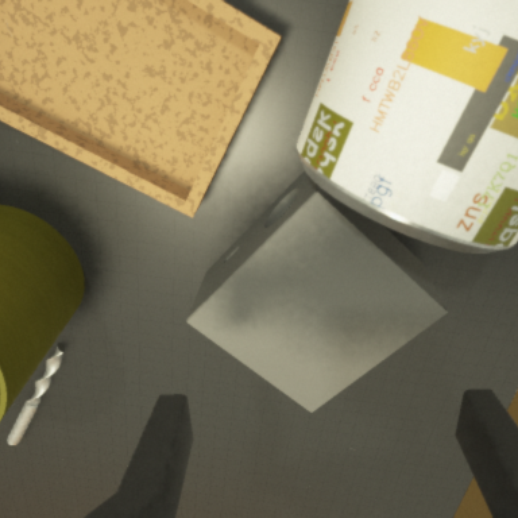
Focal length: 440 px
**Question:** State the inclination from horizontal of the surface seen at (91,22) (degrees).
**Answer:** 0

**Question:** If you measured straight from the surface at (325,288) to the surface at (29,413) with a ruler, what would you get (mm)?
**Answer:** 189

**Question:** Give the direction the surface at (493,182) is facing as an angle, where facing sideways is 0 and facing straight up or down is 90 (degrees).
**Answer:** 80

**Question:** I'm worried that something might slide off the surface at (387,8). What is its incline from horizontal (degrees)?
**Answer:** 52

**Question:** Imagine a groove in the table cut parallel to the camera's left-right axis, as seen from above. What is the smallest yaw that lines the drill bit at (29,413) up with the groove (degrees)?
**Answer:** 59

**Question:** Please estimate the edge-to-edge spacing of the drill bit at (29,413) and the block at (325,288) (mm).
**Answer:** 87

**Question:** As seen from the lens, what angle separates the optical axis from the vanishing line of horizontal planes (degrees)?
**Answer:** 62

